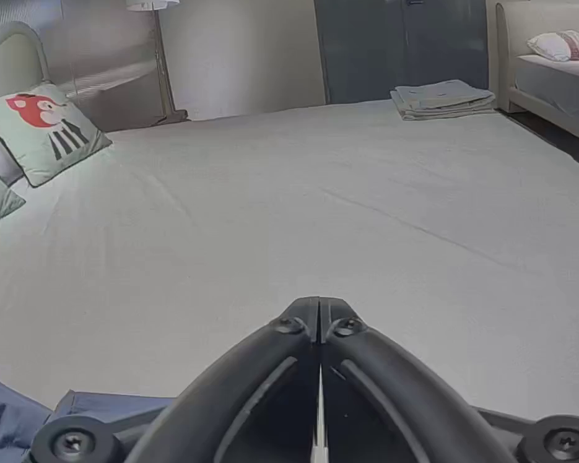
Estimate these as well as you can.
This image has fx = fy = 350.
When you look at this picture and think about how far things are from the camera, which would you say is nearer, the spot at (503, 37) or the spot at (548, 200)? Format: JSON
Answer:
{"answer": "spot at (548, 200)"}
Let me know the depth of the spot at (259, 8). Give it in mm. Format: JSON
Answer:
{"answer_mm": 2422}
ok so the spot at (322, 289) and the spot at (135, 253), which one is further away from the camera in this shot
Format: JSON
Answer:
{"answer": "spot at (135, 253)"}
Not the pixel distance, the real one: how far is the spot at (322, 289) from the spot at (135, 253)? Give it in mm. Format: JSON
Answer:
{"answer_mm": 332}
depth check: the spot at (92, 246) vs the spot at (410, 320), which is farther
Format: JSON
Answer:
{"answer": "spot at (92, 246)"}
